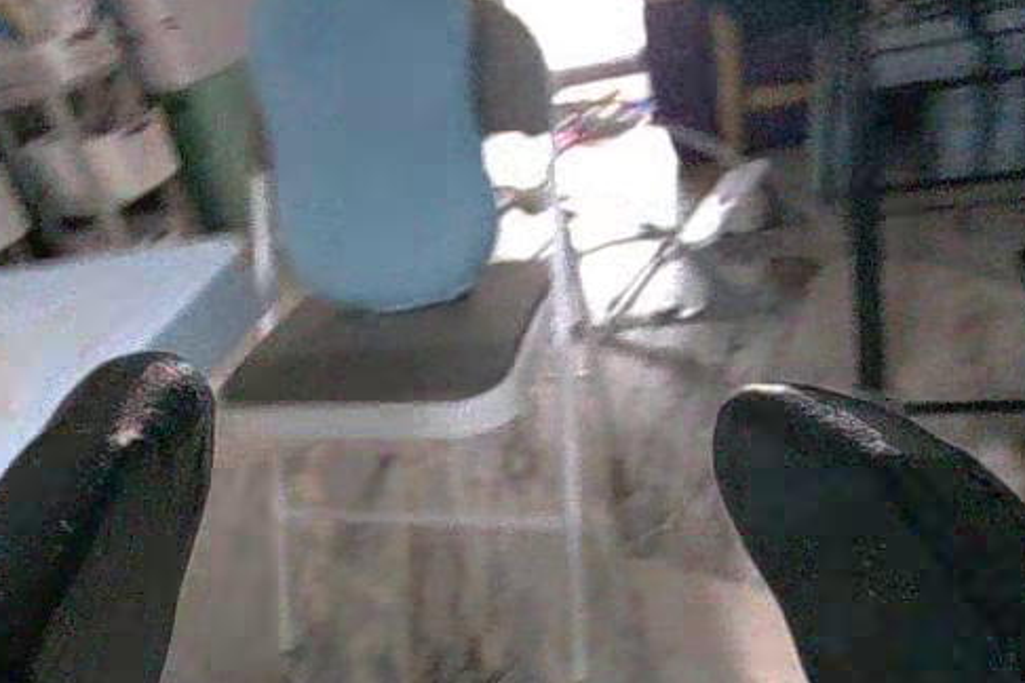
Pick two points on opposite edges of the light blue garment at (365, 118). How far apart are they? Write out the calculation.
Actual size ≈ 25.1 cm
Edge pixels: (269, 131), (470, 104)
Apparent size = √((470 - 269)² + (131 - 104)²) = 203 px
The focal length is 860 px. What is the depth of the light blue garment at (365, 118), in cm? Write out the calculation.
Distance from the camera = focal length · actual size / apparent size = 860 · 25.1 / 203 = 106.3 cm
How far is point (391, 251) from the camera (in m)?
1.022
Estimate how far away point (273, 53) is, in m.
1.030
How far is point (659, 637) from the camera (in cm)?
101.3
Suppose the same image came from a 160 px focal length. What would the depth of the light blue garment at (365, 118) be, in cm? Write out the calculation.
Distance from the camera = focal length · actual size / apparent size = 160 · 25.1 / 203 = 19.8 cm
